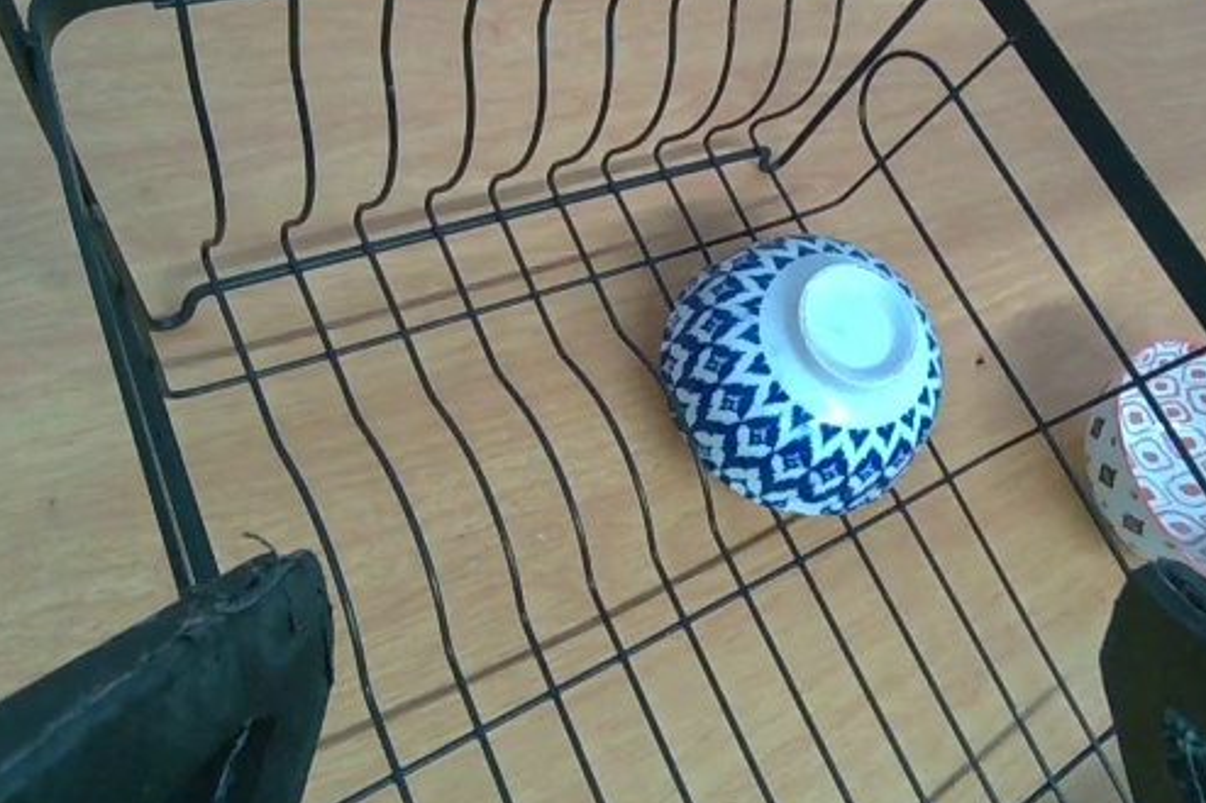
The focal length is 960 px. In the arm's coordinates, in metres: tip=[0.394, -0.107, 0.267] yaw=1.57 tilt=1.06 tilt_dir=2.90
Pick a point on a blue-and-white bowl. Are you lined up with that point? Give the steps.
Blue-and-white bowl: pixel (801, 352)
Going straight down, the gripper lands at: (394, 772)
Error right in the picture ≈ 0.107 m
Error up in the picture ≈ 0.135 m
Picture right, in the arm's axes = (cos(yaw), sin(yaw)) = (cos(1.57), sin(1.57)) = (0.001, 1.000)
Picture up, in the arm's axes = (-sin(yaw), cos(yaw)) = (-1.000, 0.001)
Move = error right × picture right + error up × picture up = 0.107 × (0.001, 1.000) + 0.135 × (-1.000, 0.001) = (-0.135, 0.107) m
New position = tip + move = (0.394, -0.107) + (-0.135, 0.107) = (0.259, 0.000) m
Distance to move = √((-0.135)² + 0.107²) = 0.172 m
Lined up (within 0.02 m)? 0.172 ≥ 0.02, so no
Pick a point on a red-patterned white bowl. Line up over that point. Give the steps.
Red-patterned white bowl: pixel (1143, 486)
Going straight down, the gripper lands at: (394, 772)
Error right in the picture ≈ 0.289 m
Error up in the picture ≈ 0.121 m
Picture right, in the arm's axes = (cos(yaw), sin(yaw)) = (cos(1.57), sin(1.57)) = (0.001, 1.000)
Picture up, in the arm's axes = (-sin(yaw), cos(yaw)) = (-1.000, 0.001)
Move = error right × picture right + error up × picture up = 0.289 × (0.001, 1.000) + 0.121 × (-1.000, 0.001) = (-0.121, 0.289) m
New position = tip + move = (0.394, -0.107) + (-0.121, 0.289) = (0.273, 0.182) m
Distance to move = √((-0.121)² + 0.289²) = 0.313 m
Lined up before moving (within 0.02 m)? 0.313 ≥ 0.02, so no
